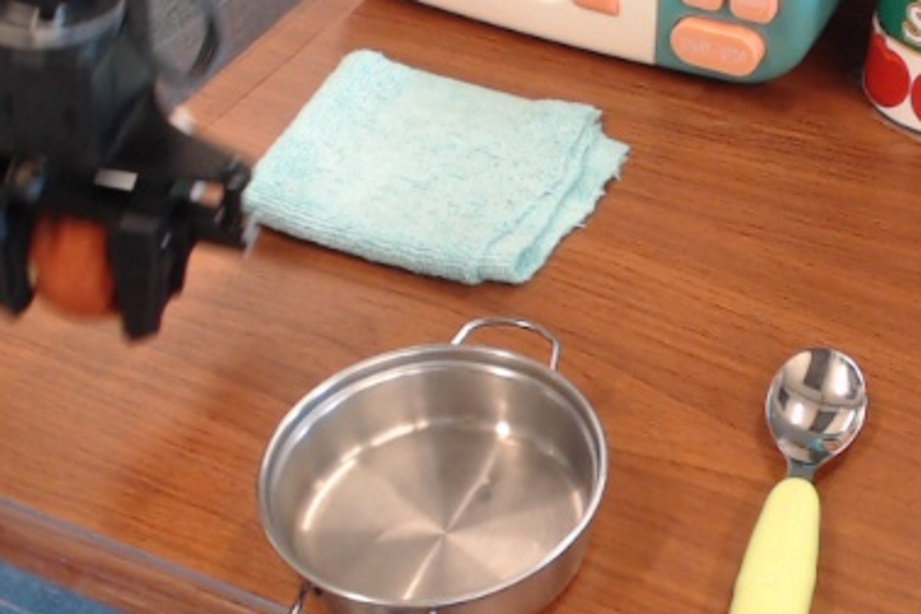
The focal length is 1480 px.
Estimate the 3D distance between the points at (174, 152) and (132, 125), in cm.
1.6
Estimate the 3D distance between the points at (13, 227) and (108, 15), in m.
0.09
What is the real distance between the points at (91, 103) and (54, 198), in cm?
4.5
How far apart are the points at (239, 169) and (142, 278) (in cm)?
4.7
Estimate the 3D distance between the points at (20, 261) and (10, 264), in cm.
0.7
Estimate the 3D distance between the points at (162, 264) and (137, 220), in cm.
1.5
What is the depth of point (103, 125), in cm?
40.5
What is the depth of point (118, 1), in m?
0.39
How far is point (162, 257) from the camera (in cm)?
42.5
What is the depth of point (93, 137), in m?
0.40
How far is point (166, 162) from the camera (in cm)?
41.3
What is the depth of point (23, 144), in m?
0.40
